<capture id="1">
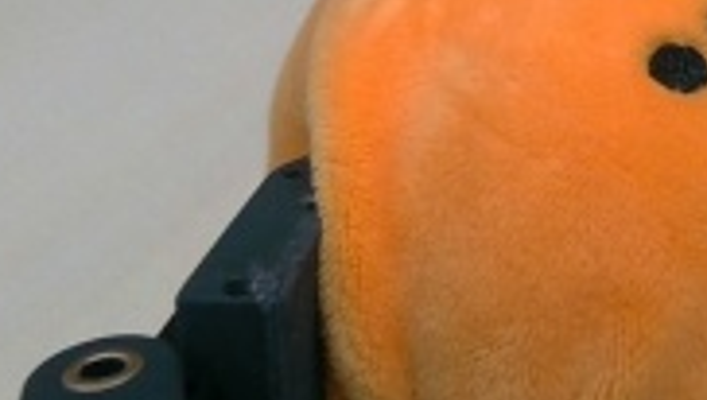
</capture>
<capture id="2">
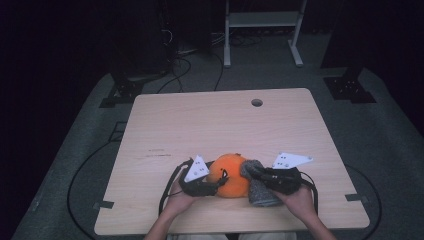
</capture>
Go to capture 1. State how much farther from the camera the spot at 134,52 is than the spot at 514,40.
About 0.228 metres further away.

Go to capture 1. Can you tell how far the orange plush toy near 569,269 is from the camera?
0.073 metres.

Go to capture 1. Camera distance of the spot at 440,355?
Depth: 0.076 metres.

